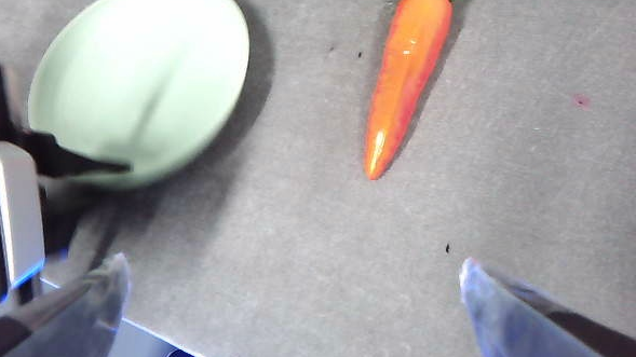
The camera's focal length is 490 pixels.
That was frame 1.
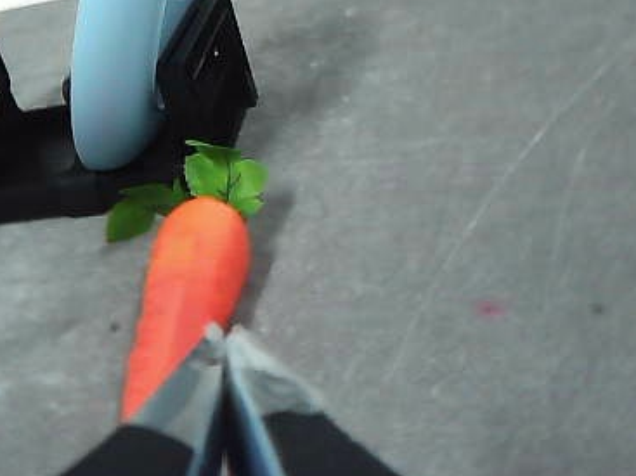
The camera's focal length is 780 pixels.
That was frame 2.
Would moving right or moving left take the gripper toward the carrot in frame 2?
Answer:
left
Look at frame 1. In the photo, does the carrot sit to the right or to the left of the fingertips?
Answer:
right
